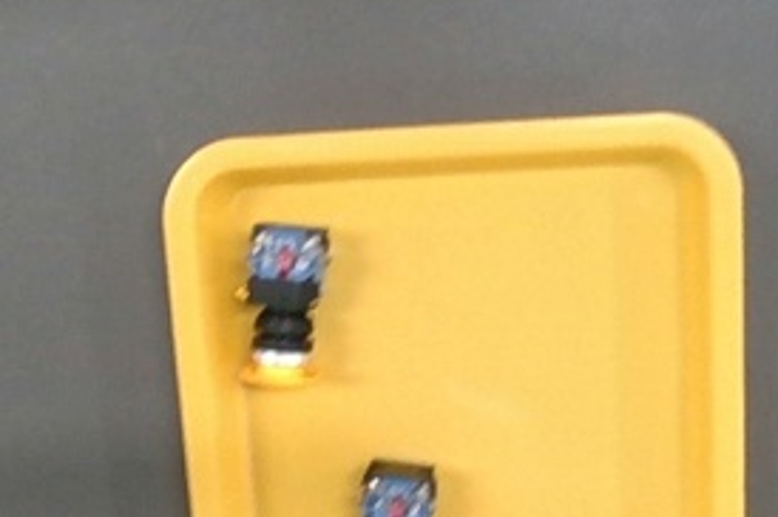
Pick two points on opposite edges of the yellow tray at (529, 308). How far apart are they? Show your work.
Real size ≈ 26.6 cm
Edge pixels: (188, 478), (743, 446)
Size in the image = sqrt((743 - 188)^2 + (478 - 446)^2) = 556 px
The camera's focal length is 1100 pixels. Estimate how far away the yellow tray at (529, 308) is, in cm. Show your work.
Depth = focal length * real size / size in the image = 1100 * 26.6 / 556 = 52.6 cm
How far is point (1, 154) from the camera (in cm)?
55.1
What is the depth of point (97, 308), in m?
0.560
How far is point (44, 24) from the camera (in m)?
0.537
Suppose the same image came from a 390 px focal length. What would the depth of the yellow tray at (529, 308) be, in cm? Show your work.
Depth = focal length * real size / size in the image = 390 * 26.6 / 556 = 18.7 cm
